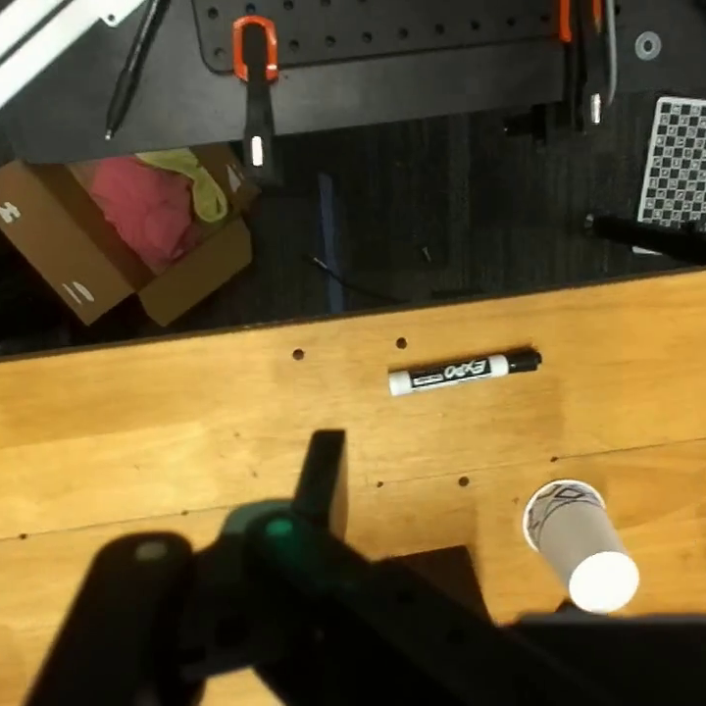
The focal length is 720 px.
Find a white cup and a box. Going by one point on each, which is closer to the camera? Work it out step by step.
White cup: at (566, 526), depth ~ 56.2 cm
Box: at (34, 199), depth ~ 116.7 cm
Compare the depths: 56.2 < 116.7
Closer: white cup
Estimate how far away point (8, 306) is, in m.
1.24
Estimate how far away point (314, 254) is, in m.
1.45
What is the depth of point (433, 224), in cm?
146.1
